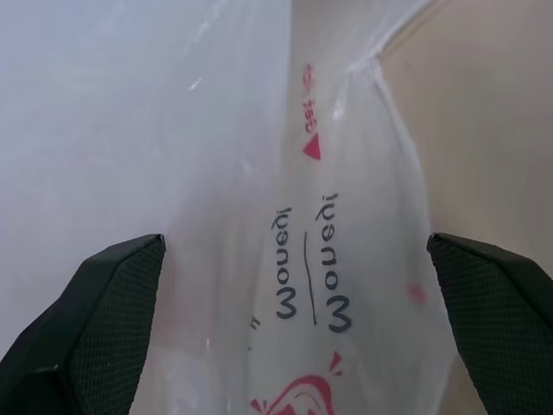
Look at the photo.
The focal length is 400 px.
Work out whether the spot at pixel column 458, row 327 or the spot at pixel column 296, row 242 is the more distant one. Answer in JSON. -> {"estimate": "spot at pixel column 296, row 242"}
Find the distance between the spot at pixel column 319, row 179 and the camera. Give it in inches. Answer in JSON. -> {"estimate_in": 6.2}
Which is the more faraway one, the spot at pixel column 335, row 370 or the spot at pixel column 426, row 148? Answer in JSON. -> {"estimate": "spot at pixel column 426, row 148"}
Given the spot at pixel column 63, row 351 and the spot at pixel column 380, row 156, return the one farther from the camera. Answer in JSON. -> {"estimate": "spot at pixel column 380, row 156"}
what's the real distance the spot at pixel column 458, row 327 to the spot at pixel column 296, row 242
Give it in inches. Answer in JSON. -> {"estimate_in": 2.6}
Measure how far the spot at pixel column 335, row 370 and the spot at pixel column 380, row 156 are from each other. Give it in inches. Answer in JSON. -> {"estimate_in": 3.1}
